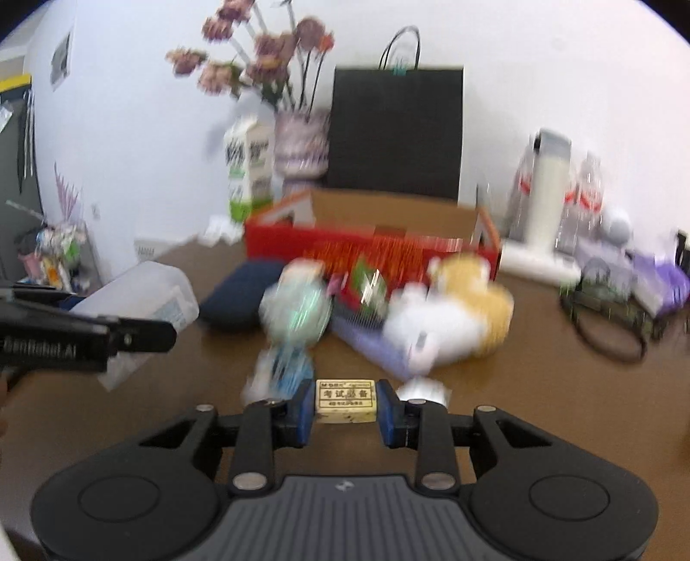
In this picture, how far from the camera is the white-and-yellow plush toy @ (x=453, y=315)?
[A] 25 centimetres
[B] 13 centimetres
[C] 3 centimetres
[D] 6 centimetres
[A] 25 centimetres

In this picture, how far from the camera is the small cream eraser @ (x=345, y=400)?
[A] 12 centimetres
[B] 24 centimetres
[A] 12 centimetres

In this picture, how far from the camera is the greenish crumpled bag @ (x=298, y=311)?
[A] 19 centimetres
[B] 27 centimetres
[B] 27 centimetres

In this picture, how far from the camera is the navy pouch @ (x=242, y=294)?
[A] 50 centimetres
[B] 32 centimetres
[B] 32 centimetres

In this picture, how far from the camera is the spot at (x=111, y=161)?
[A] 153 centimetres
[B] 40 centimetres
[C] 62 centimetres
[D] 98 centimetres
[D] 98 centimetres

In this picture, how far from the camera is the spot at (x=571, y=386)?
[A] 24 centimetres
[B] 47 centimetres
[A] 24 centimetres

